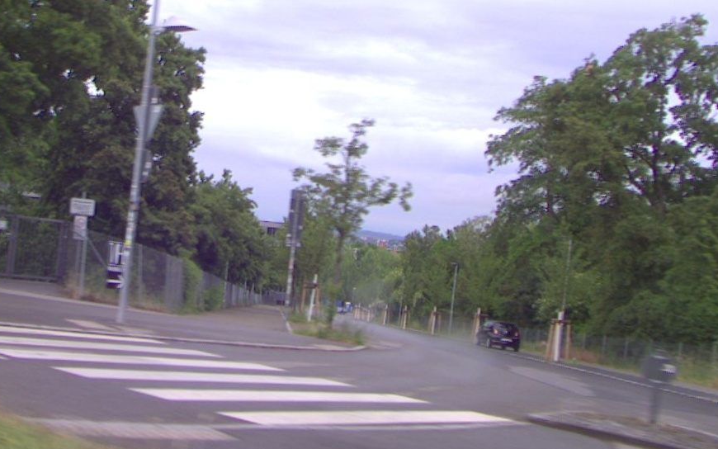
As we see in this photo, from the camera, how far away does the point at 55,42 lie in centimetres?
1732

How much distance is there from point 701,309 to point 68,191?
2458 centimetres

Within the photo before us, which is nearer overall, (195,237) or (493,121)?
(195,237)

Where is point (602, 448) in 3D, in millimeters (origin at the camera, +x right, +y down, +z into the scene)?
(2526, 2324, 9488)

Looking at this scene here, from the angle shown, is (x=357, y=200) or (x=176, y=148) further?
(x=176, y=148)

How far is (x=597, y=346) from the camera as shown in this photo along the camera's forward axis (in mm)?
47582

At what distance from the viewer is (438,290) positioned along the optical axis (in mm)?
65037

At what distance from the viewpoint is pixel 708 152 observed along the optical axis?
46.1m

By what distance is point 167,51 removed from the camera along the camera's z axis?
34020 mm

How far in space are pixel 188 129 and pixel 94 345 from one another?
75.9 ft

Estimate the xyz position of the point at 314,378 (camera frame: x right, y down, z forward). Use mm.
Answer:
(-655, 2074, 11484)

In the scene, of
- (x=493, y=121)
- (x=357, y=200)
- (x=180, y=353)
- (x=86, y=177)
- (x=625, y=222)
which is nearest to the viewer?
(x=180, y=353)

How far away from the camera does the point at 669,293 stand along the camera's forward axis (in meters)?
37.0

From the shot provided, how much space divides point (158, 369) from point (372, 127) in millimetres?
13396

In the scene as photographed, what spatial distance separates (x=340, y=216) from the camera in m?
21.9

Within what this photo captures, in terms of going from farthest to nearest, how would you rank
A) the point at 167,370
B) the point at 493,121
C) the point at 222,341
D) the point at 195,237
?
the point at 493,121
the point at 195,237
the point at 222,341
the point at 167,370

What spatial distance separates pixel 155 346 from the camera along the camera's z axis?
1211 centimetres

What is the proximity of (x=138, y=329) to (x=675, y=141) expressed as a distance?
3782 centimetres

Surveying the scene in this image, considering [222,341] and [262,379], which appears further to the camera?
[222,341]

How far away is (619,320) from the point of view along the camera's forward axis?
4292 cm

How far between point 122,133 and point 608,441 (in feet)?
79.5

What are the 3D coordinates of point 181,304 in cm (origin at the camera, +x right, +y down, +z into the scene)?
(-545, 239, 2458)

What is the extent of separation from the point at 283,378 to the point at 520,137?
50.6 meters
